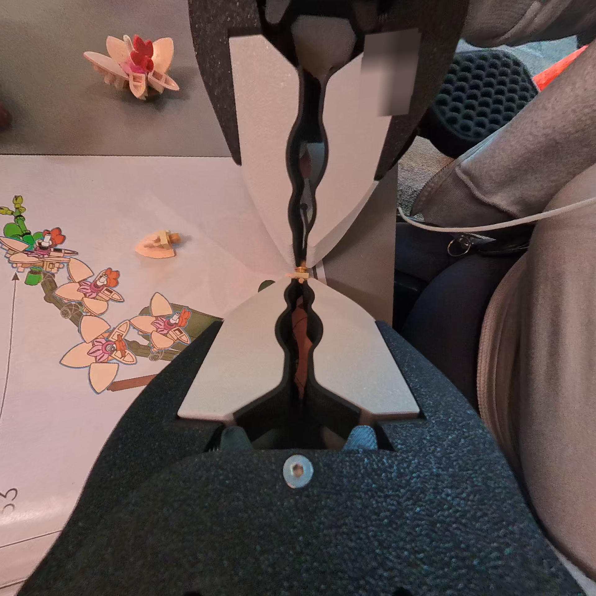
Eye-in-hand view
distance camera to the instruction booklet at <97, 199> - 0.14m.
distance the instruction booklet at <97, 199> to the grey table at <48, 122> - 0.05m.
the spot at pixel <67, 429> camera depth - 0.11m.
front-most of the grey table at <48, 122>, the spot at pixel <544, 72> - The grey table at <48, 122>.
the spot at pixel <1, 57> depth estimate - 0.14m.
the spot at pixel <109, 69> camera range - 0.14m.
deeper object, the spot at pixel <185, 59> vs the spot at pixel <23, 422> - The spot at pixel <185, 59>.
